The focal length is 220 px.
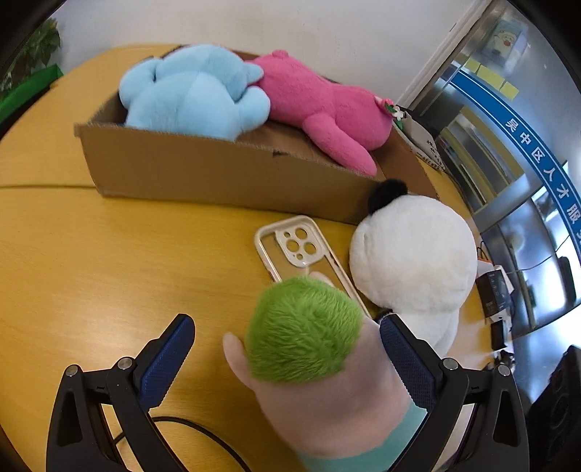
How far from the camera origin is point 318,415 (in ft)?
0.307

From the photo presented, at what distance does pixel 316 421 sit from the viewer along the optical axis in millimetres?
92

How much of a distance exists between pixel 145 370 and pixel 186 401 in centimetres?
10.1

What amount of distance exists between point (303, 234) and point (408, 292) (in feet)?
0.416

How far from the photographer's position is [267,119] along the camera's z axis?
0.330 metres

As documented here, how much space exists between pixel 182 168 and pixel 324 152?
0.239 metres

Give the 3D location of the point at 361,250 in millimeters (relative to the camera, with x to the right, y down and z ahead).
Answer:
(67, 0, 198)

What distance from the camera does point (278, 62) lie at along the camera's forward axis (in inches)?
9.66

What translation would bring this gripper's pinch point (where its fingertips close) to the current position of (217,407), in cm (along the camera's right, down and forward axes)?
(-5.4, 8.6, 0.4)

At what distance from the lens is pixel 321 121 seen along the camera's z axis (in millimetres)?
290

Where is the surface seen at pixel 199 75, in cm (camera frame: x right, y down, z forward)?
(-9.0, -17.8, 16.1)

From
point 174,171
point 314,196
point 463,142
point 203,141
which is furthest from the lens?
point 463,142

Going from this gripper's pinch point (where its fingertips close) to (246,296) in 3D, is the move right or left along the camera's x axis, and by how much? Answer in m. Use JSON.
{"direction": "left", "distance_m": 0.036}

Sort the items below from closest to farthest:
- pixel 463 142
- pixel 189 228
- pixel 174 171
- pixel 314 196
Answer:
pixel 174 171 → pixel 189 228 → pixel 314 196 → pixel 463 142

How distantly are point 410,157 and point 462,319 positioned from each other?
31.1 cm

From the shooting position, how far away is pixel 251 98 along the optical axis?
0.215 m

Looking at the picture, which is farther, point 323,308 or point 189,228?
point 189,228

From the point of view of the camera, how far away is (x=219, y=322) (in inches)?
6.67

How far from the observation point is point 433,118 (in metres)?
0.759

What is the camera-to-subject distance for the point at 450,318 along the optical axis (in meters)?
0.174

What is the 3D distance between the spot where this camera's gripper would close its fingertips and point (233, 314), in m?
0.067

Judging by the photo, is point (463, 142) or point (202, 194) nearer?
point (202, 194)

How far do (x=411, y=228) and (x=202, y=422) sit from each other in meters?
0.233

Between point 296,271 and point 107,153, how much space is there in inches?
8.23

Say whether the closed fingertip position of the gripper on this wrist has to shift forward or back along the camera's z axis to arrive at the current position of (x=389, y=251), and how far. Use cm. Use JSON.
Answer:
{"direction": "forward", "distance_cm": 4.6}

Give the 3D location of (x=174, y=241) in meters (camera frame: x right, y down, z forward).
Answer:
(-0.104, -0.008, 0.186)

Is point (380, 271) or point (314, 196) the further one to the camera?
point (314, 196)
